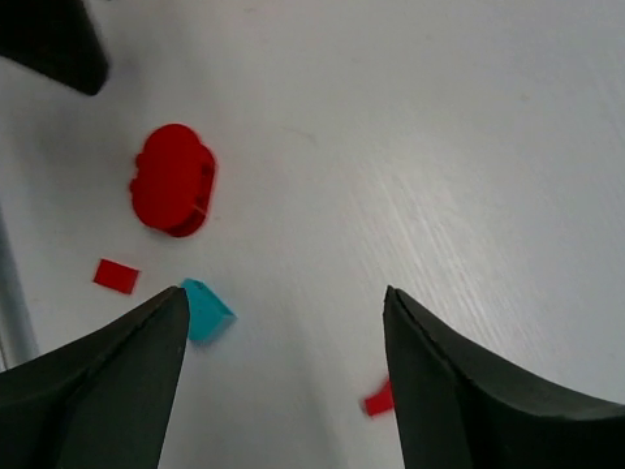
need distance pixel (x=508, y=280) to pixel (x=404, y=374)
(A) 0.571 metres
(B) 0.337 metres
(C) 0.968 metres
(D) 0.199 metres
D
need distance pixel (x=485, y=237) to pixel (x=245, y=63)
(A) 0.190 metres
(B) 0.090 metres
A
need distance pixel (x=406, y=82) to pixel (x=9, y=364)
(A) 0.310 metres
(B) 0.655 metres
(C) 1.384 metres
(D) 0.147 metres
A
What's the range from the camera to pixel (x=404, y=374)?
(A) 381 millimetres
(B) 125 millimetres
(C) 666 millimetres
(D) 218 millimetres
B
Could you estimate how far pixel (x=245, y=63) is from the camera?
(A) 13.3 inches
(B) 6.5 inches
A
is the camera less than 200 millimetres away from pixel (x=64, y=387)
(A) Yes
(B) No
A
